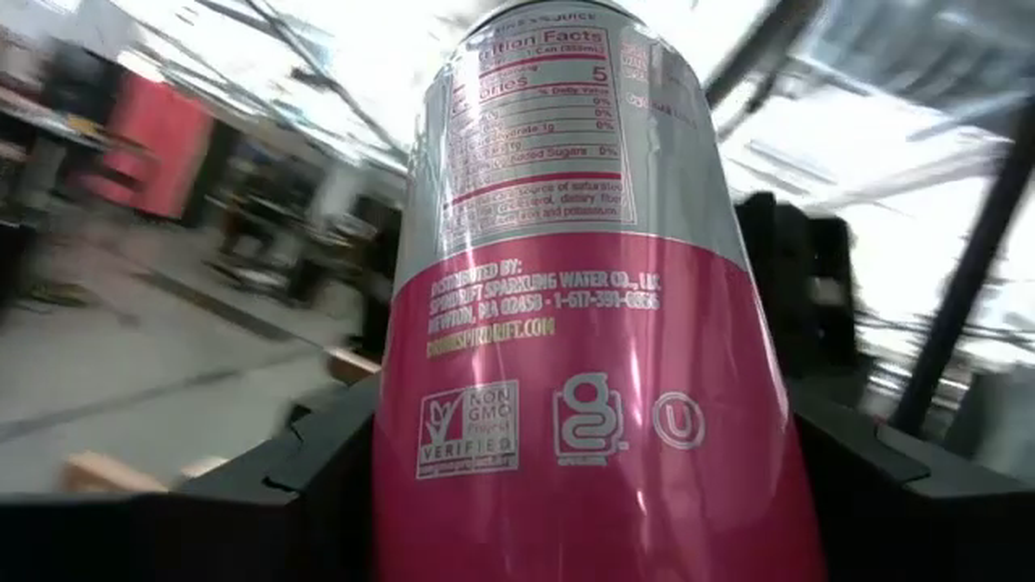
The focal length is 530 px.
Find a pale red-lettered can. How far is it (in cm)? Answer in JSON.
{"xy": [587, 455], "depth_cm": 6.1}
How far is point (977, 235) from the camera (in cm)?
56.0
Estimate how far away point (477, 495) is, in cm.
6.2
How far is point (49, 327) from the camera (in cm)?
289.9
